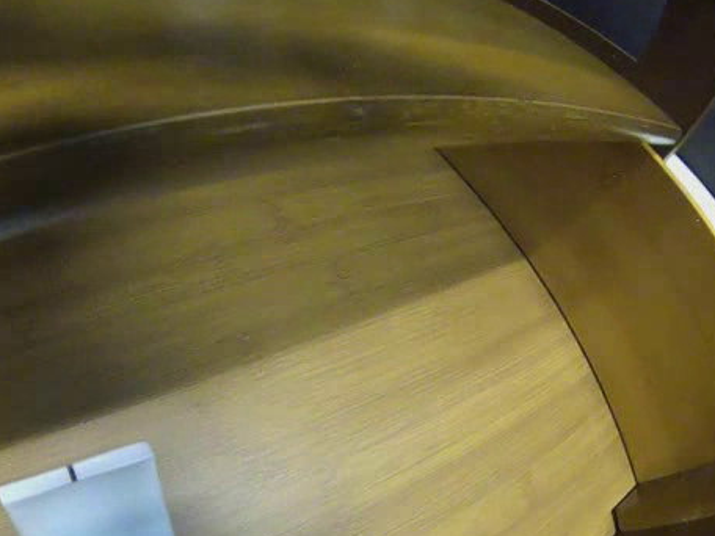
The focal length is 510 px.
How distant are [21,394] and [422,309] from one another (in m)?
0.158

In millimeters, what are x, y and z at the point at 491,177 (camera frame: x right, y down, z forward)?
(77, -58, 272)

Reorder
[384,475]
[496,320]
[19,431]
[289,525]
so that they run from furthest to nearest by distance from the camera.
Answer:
[496,320] → [384,475] → [289,525] → [19,431]

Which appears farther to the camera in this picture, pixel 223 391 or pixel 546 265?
pixel 546 265

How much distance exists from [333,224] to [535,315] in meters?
0.111

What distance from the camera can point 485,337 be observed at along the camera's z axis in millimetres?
223

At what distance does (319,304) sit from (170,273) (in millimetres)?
57

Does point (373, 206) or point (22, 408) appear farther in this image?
point (373, 206)

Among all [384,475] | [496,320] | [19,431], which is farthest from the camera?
[496,320]

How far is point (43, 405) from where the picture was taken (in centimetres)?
12.9

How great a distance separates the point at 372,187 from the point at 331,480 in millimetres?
150

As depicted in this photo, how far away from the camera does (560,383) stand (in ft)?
0.755

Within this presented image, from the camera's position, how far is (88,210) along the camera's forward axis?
0.175 meters

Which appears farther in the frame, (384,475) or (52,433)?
(384,475)

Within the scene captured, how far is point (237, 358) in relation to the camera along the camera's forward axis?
167 mm

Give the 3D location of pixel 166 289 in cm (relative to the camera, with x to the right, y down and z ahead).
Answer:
(-6.6, 0.8, 17.0)

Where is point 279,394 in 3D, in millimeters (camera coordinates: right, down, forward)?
(-25, 48, 166)

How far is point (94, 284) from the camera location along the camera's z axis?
159 mm

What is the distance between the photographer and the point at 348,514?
15.2cm

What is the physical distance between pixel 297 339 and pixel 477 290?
98 mm

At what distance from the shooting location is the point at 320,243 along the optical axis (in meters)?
0.211

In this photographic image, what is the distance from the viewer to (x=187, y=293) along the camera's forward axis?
17.2 centimetres
